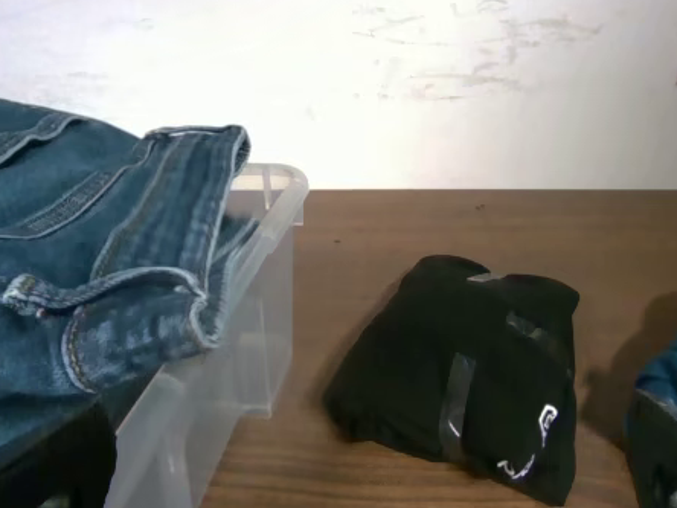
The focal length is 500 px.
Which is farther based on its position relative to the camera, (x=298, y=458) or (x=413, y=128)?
(x=413, y=128)

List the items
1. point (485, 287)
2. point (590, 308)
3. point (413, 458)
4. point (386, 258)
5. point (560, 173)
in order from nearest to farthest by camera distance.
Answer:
point (413, 458)
point (485, 287)
point (590, 308)
point (386, 258)
point (560, 173)

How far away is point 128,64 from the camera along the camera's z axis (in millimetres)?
572

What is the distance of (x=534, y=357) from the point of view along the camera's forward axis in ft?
0.936

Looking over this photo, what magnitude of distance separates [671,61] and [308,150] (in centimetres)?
42.7

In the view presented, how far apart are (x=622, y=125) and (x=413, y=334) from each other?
1.471 feet

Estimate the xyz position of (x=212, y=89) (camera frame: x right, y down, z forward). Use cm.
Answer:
(-14.8, -19.4, 58.1)

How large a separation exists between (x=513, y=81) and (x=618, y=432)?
54.6 centimetres

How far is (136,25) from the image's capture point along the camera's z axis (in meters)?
0.549

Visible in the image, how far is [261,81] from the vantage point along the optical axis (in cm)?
57.3

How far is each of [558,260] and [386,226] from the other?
0.179m

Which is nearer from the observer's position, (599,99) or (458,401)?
(458,401)

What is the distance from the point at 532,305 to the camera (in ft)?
1.080

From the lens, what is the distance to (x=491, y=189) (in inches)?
24.62

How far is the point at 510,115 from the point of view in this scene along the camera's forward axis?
0.579 m

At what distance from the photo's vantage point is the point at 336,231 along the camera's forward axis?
0.538 m

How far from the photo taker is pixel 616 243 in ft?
1.645

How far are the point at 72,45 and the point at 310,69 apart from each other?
10.77 inches

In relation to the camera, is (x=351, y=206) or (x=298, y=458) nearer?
(x=298, y=458)

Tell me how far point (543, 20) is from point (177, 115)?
432 millimetres

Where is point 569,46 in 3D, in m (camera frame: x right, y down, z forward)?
(0.257, -0.230, 0.538)

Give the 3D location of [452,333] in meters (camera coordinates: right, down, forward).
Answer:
(0.069, 0.048, 0.301)

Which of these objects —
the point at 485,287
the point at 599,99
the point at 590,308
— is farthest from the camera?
the point at 599,99
